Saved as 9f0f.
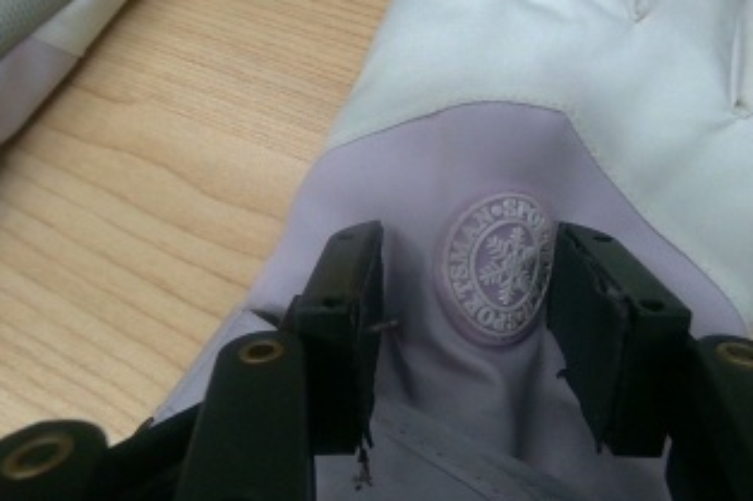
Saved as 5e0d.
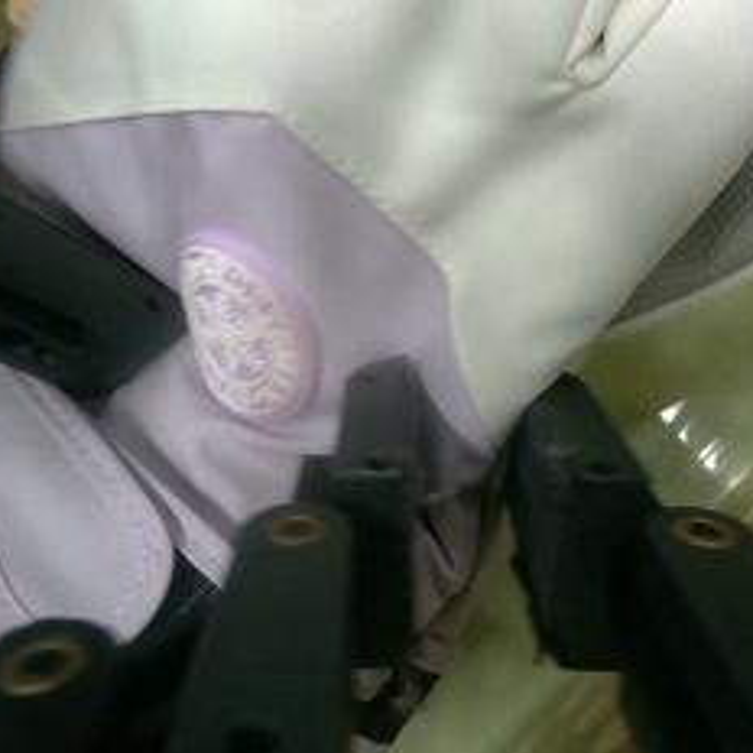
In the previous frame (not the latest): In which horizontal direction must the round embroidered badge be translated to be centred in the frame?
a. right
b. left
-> b. left
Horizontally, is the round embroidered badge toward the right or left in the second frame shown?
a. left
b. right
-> a. left
